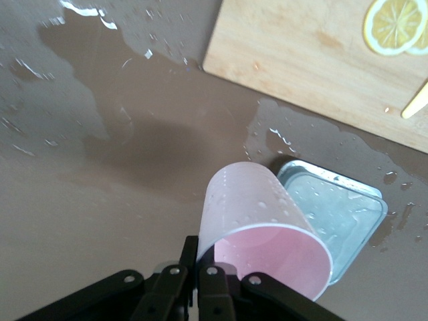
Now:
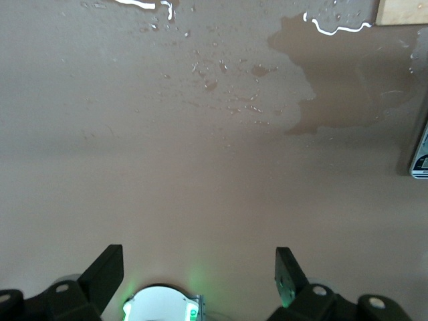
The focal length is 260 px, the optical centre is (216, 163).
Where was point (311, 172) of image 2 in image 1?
[98, 242]
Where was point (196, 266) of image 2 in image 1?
out of view
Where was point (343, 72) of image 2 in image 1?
[154, 118]
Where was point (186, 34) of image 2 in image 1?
out of view
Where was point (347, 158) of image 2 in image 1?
[151, 237]
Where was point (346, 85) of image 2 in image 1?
[157, 139]
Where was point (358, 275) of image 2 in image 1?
out of view
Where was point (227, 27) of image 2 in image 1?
out of view
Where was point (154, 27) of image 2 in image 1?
out of view
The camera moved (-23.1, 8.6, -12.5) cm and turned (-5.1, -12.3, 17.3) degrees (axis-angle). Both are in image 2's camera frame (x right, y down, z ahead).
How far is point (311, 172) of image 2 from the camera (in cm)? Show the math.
Same point in image 1: (98, 242)
Lens distortion: small
Without the rotation = (98, 242) rotated by (5.1, 12.3, -17.3) degrees = (184, 234)
Shift in x = 184 - 311 = -127 px
Pixels from centre = 184 - 216 = -32 px
Depth = (focal length * move right - pixels from centre * move ahead) / shift = (260 * (-23.1) - (-32) * (-12.5)) / (-127) = (-6006 - 400) / (-127) = -6406 / (-127) = 50.4 cm
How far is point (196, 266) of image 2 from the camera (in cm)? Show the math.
Same point in image 1: out of view, so can't triangulate
Depth by eye: about 60.8 cm
